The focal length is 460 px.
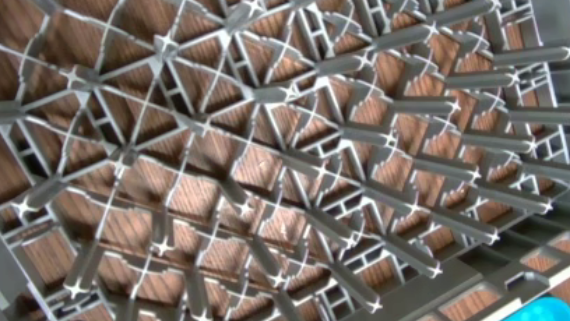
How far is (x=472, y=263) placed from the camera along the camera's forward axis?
0.392 meters

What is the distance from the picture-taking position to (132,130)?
0.332 metres

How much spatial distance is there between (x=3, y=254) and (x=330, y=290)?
0.795ft

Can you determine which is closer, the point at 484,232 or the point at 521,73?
the point at 484,232

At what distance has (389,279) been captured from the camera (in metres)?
0.401

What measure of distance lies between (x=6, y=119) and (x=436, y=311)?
1.089 feet

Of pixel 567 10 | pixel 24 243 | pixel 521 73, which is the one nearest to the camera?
pixel 24 243

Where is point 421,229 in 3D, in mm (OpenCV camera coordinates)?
(123, 62, 400)

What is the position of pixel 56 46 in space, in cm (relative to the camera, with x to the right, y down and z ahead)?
(-15.3, -7.6, 32.1)

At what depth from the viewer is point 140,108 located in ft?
1.085

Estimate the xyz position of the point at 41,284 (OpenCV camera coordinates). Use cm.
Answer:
(-17.3, 8.8, 32.9)

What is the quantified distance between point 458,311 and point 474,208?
4.18 inches

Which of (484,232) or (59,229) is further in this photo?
(484,232)

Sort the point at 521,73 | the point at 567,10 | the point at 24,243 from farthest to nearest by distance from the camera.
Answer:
1. the point at 521,73
2. the point at 567,10
3. the point at 24,243

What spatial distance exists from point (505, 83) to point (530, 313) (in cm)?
25.6

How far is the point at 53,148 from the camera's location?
12.66 inches

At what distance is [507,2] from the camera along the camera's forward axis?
0.388m

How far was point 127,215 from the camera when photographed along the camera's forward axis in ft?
1.119

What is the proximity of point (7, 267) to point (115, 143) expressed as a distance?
0.106 meters

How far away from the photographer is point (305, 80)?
14.07 inches

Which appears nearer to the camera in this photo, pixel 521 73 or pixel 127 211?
pixel 127 211

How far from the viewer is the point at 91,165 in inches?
12.86

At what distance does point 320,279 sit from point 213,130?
15.5 cm
